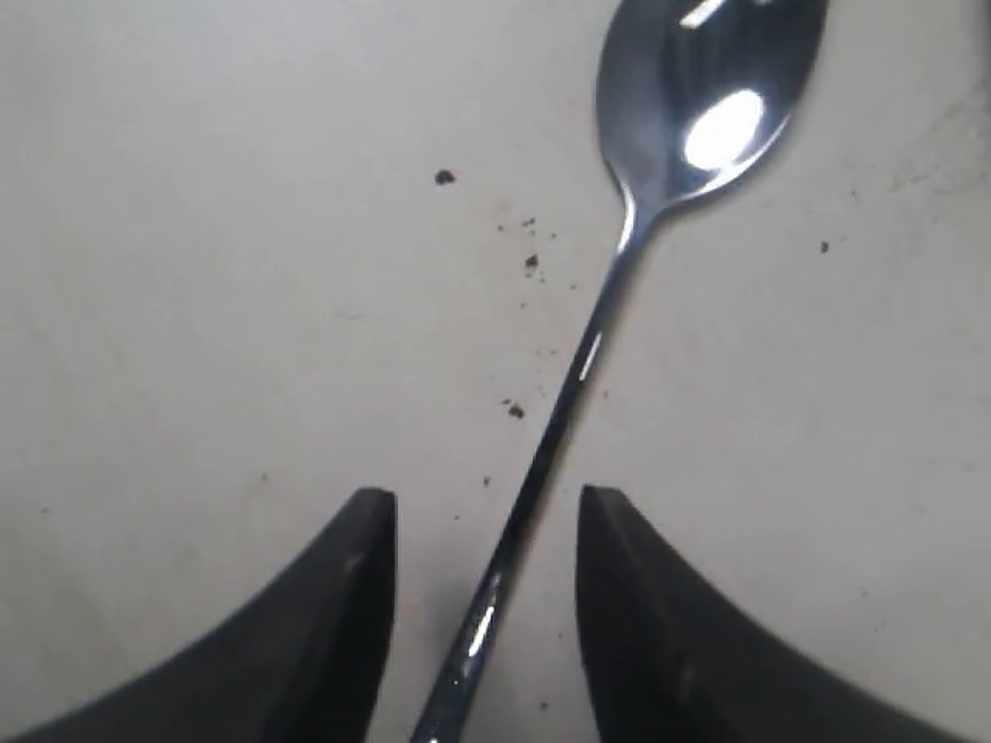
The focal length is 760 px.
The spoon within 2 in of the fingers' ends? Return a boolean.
false

